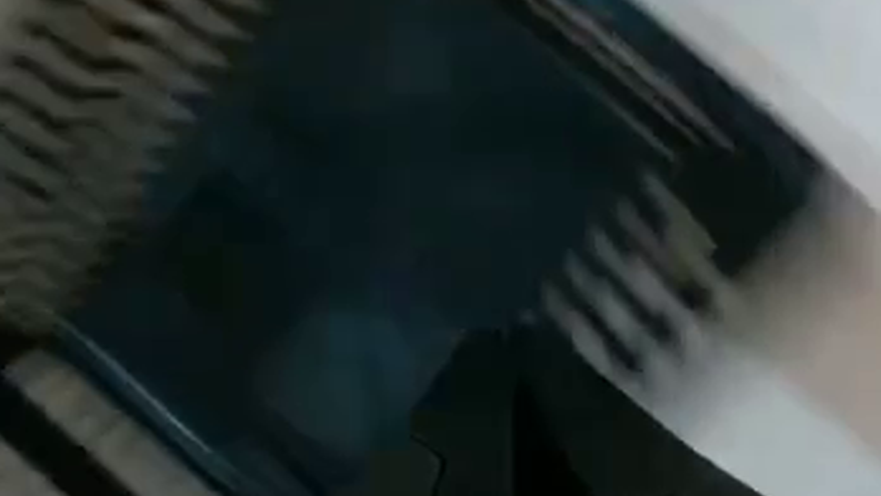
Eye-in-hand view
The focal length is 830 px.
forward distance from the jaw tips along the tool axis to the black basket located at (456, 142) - 6.3 cm
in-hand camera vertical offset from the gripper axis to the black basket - up 1.3 cm
